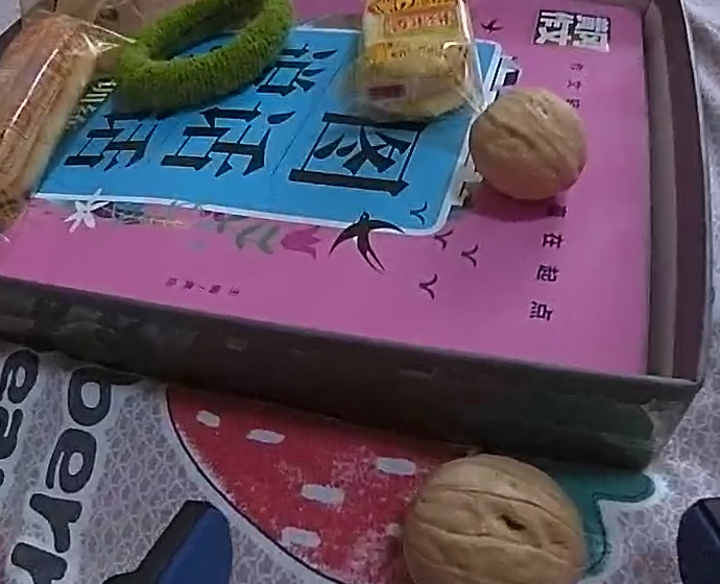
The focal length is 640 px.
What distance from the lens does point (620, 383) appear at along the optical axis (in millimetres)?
110

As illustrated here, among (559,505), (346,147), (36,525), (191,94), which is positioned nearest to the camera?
(559,505)

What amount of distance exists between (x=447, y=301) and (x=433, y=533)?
2.69 inches

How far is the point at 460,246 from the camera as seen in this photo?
0.173m

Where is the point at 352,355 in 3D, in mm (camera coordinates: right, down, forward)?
(-2, 13, 128)

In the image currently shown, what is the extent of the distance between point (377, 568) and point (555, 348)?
0.066 meters

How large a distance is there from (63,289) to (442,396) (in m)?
0.097

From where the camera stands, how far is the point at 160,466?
145mm

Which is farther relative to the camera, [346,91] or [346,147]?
[346,91]

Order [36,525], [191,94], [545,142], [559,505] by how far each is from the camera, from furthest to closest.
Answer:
[191,94]
[545,142]
[36,525]
[559,505]

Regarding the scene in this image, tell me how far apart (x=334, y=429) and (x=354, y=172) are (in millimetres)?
89

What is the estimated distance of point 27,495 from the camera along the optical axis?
0.472 feet

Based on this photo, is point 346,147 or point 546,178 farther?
point 346,147

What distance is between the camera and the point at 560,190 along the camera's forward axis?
171 mm

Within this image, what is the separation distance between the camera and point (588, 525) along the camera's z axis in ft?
0.398

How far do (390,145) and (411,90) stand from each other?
0.020 meters

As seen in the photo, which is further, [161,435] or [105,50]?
[105,50]

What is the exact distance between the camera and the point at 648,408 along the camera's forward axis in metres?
0.112

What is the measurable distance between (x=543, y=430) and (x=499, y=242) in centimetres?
6.3

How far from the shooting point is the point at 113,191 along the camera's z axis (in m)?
0.213

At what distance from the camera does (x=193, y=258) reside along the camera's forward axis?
18.6 cm

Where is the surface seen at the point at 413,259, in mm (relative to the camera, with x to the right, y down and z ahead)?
(14, -9, 173)

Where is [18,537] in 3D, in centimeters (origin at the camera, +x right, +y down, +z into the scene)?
(-8.7, 5.8, 13.5)
